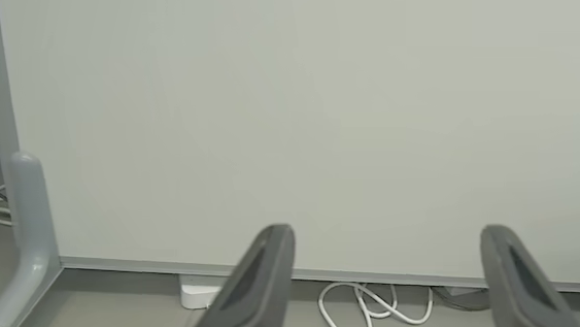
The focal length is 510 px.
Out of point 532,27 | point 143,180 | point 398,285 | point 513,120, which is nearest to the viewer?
point 532,27

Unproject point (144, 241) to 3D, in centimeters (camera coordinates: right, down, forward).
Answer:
(-21.1, 11.9, 80.6)

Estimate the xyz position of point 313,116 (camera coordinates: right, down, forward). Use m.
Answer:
(0.035, -0.064, 0.703)

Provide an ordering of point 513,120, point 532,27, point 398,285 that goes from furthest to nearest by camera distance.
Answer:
point 398,285 > point 513,120 > point 532,27

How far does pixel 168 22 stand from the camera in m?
0.67

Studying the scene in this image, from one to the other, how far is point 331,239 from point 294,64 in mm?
275

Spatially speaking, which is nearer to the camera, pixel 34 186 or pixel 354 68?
pixel 354 68

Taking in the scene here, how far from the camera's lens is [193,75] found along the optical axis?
0.69 meters

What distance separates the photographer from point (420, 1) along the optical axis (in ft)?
2.06

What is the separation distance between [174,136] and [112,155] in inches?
3.52

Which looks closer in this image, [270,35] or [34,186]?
[270,35]

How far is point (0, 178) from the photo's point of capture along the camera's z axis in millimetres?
1195

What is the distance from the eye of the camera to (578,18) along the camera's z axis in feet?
2.02

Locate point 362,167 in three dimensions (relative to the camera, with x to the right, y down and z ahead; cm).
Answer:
(10.5, 0.6, 72.9)

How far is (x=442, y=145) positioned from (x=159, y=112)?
386 mm

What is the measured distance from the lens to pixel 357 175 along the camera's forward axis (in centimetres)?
73.6

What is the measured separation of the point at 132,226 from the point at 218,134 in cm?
20.1

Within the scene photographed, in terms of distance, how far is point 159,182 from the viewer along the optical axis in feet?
2.50

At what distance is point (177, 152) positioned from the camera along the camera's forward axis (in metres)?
0.74

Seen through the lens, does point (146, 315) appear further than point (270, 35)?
Yes

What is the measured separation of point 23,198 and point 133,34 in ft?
0.93

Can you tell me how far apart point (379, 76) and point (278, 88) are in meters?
0.13

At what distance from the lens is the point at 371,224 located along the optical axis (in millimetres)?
769
